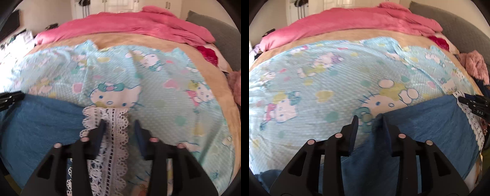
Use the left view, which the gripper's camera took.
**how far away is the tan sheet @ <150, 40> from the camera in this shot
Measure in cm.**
I'd say 41.7 centimeters.

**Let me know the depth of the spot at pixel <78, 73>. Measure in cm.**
Looks like 21.5 centimeters.

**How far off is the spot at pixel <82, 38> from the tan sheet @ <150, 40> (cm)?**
About 39.6 centimeters.

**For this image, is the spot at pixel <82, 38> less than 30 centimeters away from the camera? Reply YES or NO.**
NO

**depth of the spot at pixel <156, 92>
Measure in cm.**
Estimated at 16.5 centimeters.

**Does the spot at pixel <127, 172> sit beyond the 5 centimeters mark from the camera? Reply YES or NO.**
YES

